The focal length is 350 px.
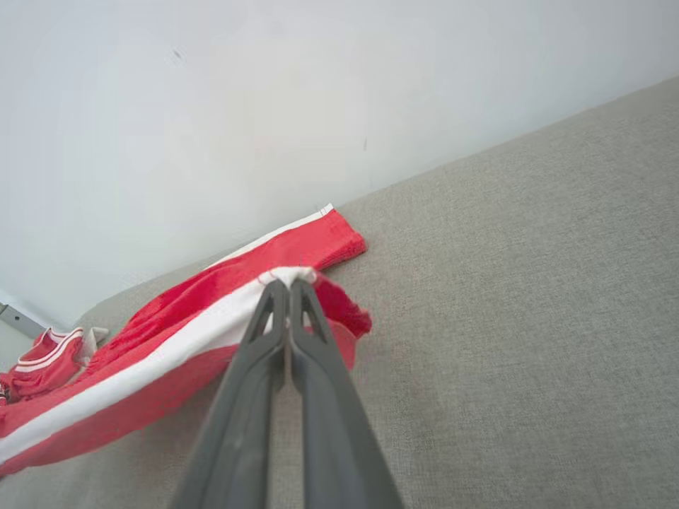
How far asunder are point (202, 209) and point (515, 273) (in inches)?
21.64

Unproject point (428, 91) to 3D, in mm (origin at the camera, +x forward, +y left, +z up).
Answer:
(486, -121, 223)

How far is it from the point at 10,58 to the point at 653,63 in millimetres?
891

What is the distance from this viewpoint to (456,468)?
189mm

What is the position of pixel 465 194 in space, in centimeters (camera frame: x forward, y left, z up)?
(34.3, -11.8, 5.8)

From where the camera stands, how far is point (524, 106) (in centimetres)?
49.5

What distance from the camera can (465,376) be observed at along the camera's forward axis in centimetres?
21.8

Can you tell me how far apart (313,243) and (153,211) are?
0.438 meters

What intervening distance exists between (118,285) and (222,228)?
0.366m

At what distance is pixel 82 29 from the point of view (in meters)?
0.431

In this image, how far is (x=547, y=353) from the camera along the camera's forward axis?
0.687ft

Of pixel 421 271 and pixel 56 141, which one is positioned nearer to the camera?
pixel 421 271

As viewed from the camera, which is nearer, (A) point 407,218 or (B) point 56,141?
(A) point 407,218

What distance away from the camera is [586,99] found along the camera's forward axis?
1.586 feet

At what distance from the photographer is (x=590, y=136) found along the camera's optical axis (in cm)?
33.2

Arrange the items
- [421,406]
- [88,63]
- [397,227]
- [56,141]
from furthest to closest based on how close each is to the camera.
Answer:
[56,141] → [88,63] → [397,227] → [421,406]

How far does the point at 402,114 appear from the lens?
20.00 inches

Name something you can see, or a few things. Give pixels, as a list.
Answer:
- garment [166, 367]
